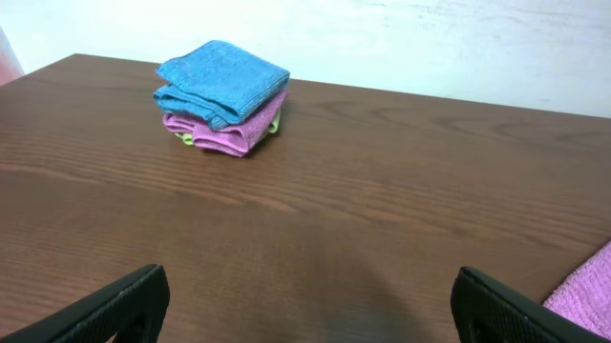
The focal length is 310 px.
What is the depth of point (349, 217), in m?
0.328
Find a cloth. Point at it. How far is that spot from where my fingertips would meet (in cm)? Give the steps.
Where the fingertips would meet: at (304, 281), depth ≈ 9.5 cm
Cloth: at (223, 81), depth ≈ 37.6 cm
Ahead = object depth - fingertip depth = 37.6 - 9.5 = 28.1 cm
Right of the fingertips ≈ -10.1 cm
Down from the fingertips ≈ -14.4 cm
Straight-line distance = √(ahead² + right² + down²) = √(28.1² + (-10.1)² + (-14.4)²) = 33.2 cm
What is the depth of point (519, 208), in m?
0.360
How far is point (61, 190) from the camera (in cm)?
32.9
